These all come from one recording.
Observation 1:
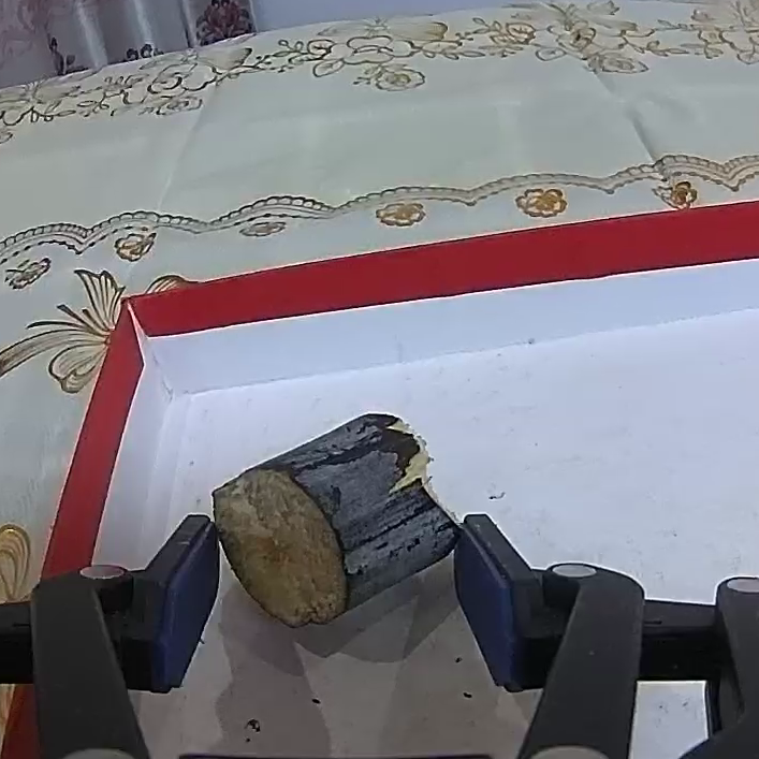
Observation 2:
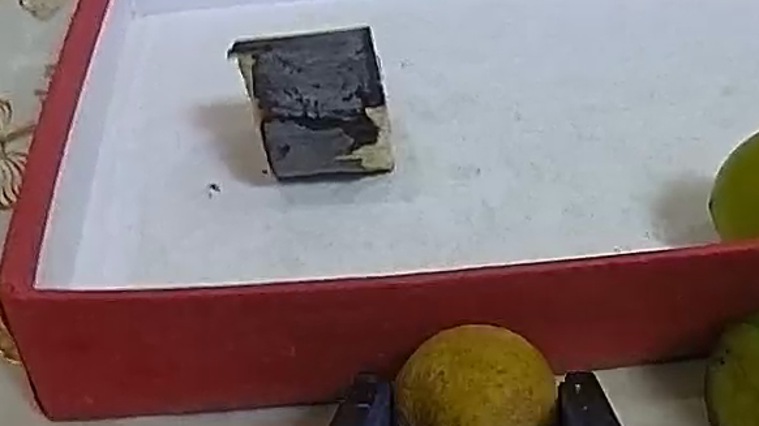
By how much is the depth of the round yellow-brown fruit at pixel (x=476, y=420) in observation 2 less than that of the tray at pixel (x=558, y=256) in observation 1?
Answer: 0.076 metres
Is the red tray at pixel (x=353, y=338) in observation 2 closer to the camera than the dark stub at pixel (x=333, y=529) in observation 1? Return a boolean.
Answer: False
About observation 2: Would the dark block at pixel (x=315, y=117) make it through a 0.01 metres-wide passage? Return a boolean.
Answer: False
